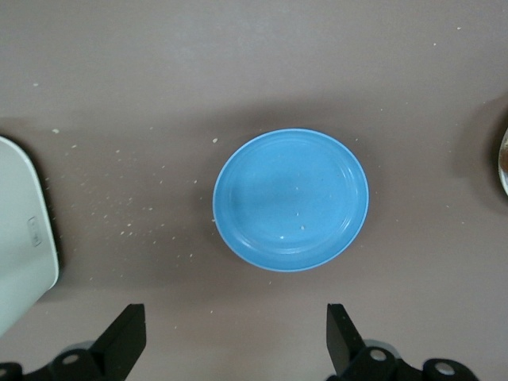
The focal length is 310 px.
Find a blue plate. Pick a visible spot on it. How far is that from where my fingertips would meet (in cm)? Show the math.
Where the fingertips would meet: at (237, 309), depth ~ 16.4 cm
Blue plate: at (291, 190), depth ~ 40.6 cm
Forward = object depth - fingertip depth = 40.6 - 16.4 = 24.2 cm
Right of the fingertips ~ 5.6 cm
Down from the fingertips ~ -6.7 cm
Total distance = sqrt(forward**2 + right**2 + down**2) = sqrt(24.2**2 + 5.6**2 + (-6.7)**2) = 25.7 cm
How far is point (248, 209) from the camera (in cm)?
41.4
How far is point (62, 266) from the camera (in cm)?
45.0
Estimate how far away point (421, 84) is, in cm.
36.5
